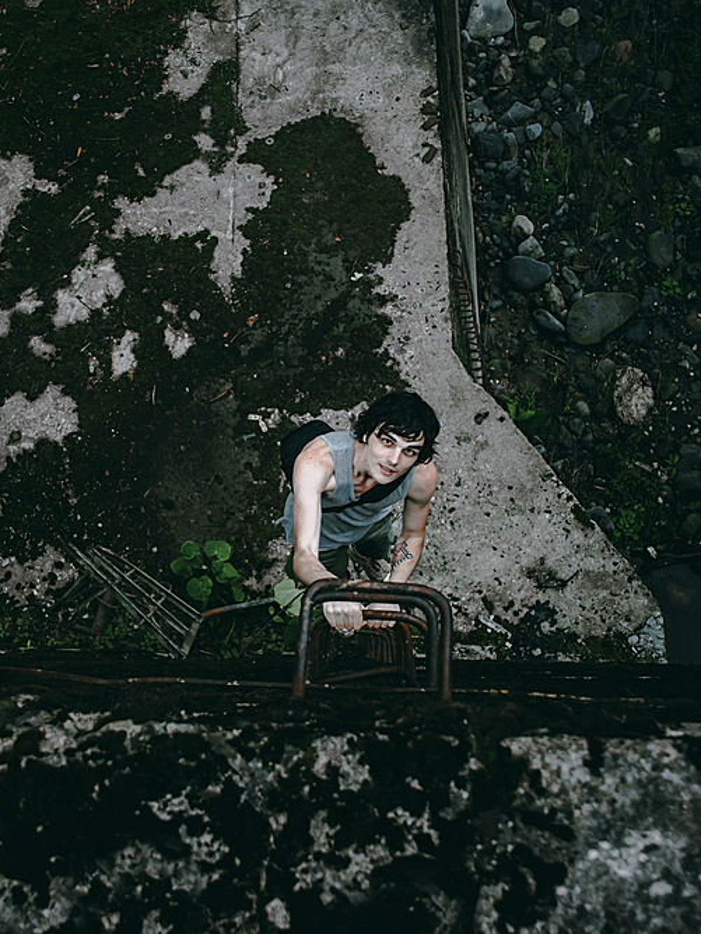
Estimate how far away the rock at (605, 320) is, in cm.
346.5
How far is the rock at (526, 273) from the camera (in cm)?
353.1
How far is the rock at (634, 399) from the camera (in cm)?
343.8
